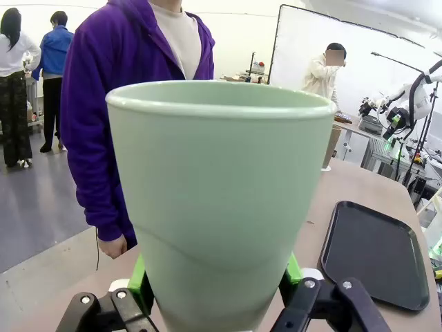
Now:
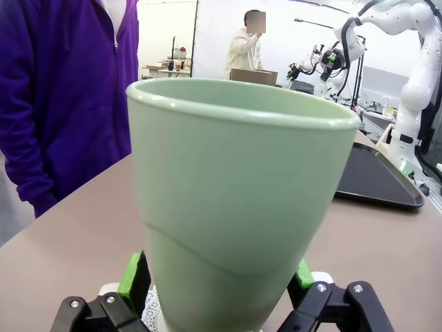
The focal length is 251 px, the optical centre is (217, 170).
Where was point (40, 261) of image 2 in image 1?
hidden
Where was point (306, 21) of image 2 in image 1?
[383, 56]
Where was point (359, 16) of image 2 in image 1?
[430, 73]
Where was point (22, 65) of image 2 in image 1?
[97, 113]
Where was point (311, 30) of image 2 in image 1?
[388, 63]
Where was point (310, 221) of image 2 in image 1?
on the gripper
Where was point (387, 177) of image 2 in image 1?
[409, 270]
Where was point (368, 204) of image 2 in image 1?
[374, 302]
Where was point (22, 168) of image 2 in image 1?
[92, 200]
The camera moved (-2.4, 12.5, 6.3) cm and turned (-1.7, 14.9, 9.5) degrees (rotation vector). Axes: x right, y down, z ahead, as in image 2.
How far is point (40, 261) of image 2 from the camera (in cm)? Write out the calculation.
In image 1: hidden, so can't triangulate
Depth by eye ~ 18.0 cm
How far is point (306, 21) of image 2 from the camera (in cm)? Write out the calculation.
In image 1: (383, 56)
Lens distortion: too large to triangulate
Depth by eye ~ 279.7 cm
